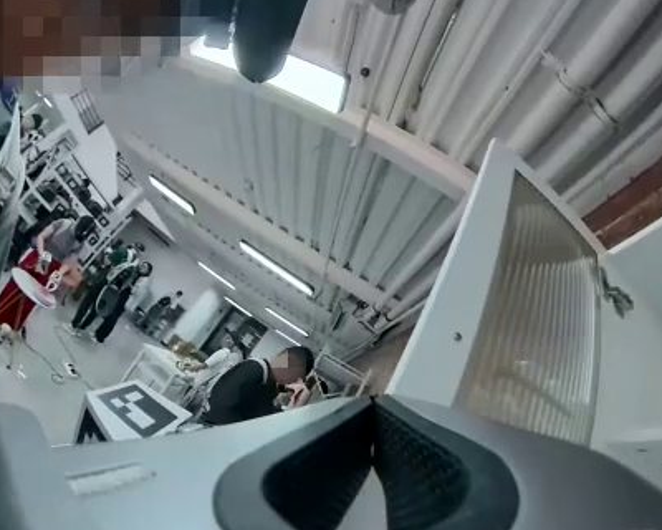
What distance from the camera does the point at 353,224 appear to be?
95.08 inches

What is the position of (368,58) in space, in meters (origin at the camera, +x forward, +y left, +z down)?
(1.173, -0.159, -1.145)

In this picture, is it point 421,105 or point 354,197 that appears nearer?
point 421,105

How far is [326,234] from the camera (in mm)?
2823

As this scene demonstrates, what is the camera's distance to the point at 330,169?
2.052 m

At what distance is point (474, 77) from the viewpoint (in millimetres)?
949

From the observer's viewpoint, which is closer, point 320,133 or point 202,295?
point 320,133

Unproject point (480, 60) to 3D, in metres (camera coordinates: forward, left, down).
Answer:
(0.872, -0.657, -0.993)

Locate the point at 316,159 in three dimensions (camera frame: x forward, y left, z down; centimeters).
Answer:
(205.3, 13.4, -87.7)

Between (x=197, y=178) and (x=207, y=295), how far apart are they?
263.5cm

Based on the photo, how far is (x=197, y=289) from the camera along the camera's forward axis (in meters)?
5.177

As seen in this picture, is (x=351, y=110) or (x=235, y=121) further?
(x=235, y=121)

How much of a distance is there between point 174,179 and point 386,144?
11.081 feet

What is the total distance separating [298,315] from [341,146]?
12.548 feet

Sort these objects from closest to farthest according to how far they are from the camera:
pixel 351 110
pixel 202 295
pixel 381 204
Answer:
pixel 351 110 → pixel 381 204 → pixel 202 295

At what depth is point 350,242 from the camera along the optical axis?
269.6 centimetres

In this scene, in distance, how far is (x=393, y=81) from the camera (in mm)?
1211

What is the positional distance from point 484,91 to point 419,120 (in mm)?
407

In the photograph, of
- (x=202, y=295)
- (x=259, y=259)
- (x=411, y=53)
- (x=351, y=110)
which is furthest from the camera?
(x=202, y=295)

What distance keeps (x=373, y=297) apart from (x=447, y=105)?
7.645 ft

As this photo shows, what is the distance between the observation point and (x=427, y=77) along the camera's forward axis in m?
1.094

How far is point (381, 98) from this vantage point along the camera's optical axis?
1328mm

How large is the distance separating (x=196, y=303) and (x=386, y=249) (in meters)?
4.350
